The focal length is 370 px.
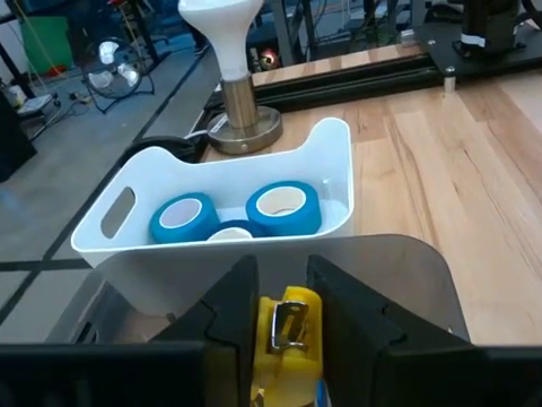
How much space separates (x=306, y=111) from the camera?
502 millimetres

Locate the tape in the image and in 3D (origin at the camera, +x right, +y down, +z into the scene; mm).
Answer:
(283, 209), at (10, 5, 305)

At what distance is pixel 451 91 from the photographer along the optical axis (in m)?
0.448

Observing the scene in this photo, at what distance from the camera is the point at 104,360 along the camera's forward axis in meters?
0.034

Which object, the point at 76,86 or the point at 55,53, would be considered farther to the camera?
the point at 55,53

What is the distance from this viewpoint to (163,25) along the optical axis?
13.118ft

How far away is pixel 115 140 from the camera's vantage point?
9.007 feet

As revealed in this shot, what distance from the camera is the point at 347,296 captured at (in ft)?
0.255

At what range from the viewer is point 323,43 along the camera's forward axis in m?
2.489

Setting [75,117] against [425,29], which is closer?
[425,29]

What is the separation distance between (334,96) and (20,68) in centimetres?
461.2

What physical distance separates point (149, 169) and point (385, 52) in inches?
17.65

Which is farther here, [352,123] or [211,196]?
[352,123]

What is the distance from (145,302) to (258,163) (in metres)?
0.150

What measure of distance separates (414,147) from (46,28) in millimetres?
5051

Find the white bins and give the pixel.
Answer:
[227,215]

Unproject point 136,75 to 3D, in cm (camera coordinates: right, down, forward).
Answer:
(-126.0, -119.4, 334.6)

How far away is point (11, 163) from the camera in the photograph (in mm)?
2782

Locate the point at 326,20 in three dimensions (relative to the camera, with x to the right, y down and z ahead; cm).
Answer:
(42.4, -139.6, 282.6)
